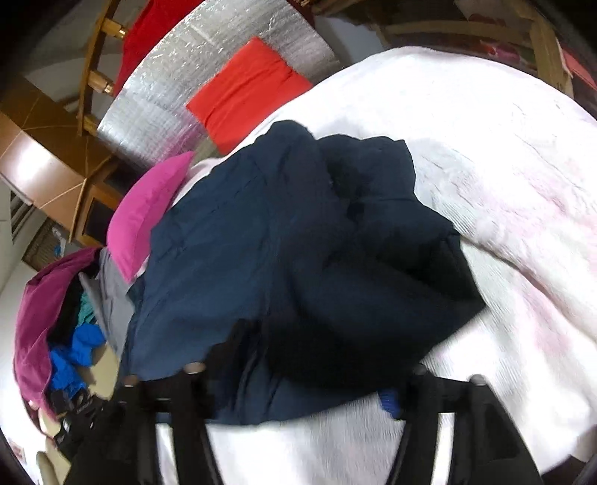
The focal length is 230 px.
pixel column 391, row 447 depth (from camera):
9.7 cm
proximity winner pixel column 149, row 363 vs pixel column 302, row 298:
pixel column 302, row 298
larger camera distance pixel column 241, row 257 or pixel column 313, row 435:
pixel column 241, row 257
pixel column 286, row 347 or pixel column 287, row 169 in front:
pixel column 286, row 347
distance between pixel column 149, row 363 and pixel column 287, row 169:
24.3 cm
